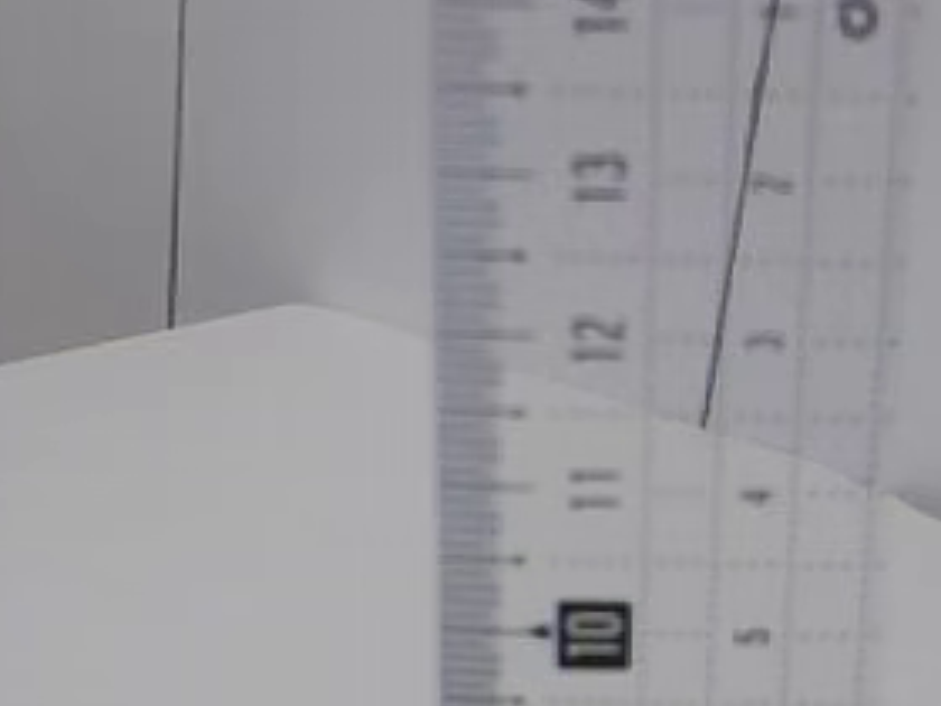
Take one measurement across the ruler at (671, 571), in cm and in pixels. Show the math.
True size ≈ 2.9 cm
Edges: (441, 571), (872, 571)
Apparent size = 872 − 441 = 431 px
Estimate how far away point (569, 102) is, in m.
0.099
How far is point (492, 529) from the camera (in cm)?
10.7
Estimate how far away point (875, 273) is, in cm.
10.3
